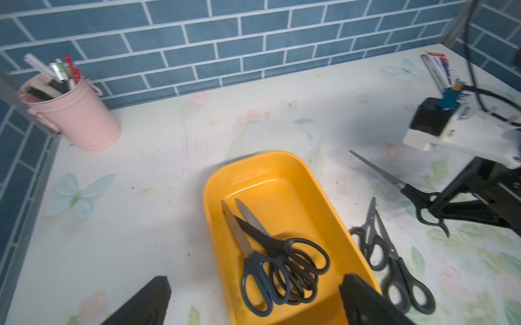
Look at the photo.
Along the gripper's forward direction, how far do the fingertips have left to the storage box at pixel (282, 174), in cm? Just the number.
23.0
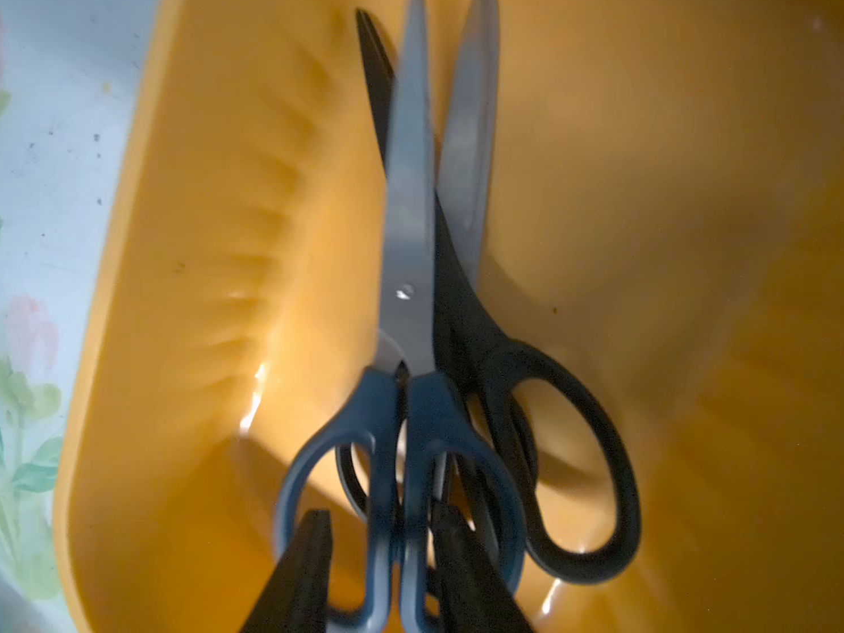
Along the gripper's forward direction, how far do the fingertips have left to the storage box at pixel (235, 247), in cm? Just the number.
5.5
